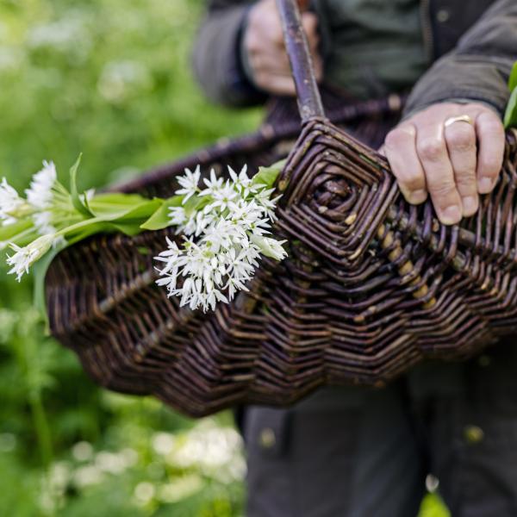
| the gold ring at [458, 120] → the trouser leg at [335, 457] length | 53.2 cm |
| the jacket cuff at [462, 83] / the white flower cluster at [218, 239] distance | 26.3 cm |
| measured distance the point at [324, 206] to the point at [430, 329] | 14.3 cm |
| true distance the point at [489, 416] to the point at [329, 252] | 40.4 cm |
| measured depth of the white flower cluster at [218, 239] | 75.9 cm |
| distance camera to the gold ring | 80.8 cm |
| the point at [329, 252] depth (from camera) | 79.6 cm |
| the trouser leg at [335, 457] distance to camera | 121.8 cm |
